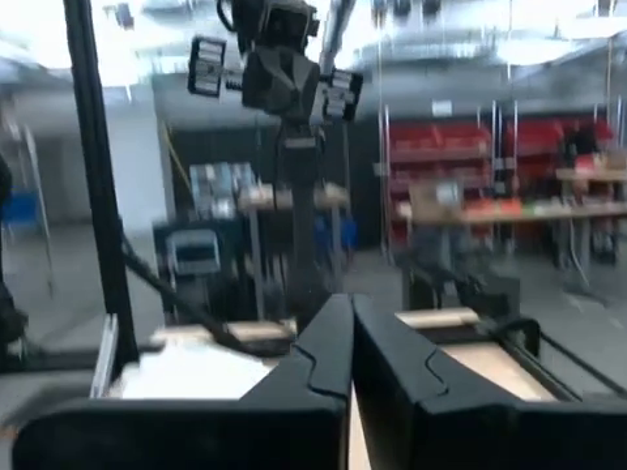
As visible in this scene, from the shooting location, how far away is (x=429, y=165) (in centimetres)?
469.0

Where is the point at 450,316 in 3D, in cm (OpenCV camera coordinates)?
(31.5, 18.8, 97.5)

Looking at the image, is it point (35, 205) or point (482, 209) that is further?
point (35, 205)

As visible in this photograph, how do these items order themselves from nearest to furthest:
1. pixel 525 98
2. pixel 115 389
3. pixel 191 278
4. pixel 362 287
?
pixel 115 389
pixel 191 278
pixel 362 287
pixel 525 98

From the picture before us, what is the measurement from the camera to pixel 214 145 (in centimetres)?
444.4

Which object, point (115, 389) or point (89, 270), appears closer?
point (115, 389)

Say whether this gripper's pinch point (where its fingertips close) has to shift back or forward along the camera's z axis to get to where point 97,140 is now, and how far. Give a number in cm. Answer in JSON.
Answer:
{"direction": "forward", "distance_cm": 62.2}

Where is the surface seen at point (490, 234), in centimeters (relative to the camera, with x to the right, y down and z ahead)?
(203.1, -0.7, 485.5)

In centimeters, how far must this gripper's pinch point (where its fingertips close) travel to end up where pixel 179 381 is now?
60.1

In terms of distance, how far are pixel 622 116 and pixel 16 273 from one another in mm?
6723

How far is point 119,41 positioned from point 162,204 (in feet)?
5.889

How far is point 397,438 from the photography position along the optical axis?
66 mm

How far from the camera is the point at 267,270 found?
10.402 ft

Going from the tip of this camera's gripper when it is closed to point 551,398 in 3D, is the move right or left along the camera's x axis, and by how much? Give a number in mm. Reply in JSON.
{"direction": "right", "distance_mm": 353}

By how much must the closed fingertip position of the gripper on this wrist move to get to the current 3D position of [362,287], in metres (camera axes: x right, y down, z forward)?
(0.441, 0.470, 3.808)

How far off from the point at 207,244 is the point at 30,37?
9.946 feet

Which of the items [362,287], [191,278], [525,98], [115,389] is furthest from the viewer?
[525,98]

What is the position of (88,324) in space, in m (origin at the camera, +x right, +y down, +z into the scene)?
(-1.852, 0.735, 3.433)

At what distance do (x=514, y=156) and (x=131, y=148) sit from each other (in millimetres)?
4202

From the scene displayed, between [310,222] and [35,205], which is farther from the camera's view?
[35,205]

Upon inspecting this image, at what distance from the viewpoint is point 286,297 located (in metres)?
0.816

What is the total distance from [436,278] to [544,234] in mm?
2886

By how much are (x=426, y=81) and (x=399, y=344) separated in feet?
16.372

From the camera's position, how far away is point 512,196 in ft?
12.597

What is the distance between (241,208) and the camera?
3054mm

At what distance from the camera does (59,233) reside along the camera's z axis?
4781 millimetres

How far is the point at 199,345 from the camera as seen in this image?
849mm
